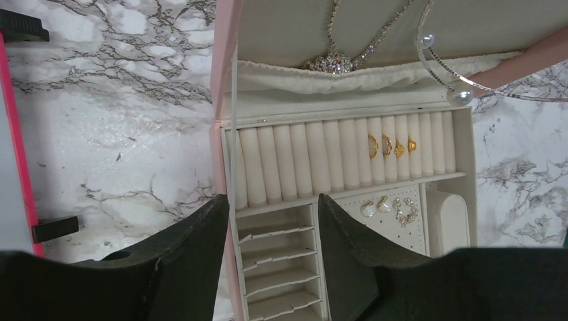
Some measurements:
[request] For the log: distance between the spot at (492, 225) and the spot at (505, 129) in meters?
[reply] 0.132
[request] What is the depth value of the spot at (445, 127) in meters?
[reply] 0.263
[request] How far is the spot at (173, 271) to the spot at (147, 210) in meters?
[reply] 0.209
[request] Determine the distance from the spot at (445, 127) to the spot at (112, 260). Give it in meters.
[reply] 0.275
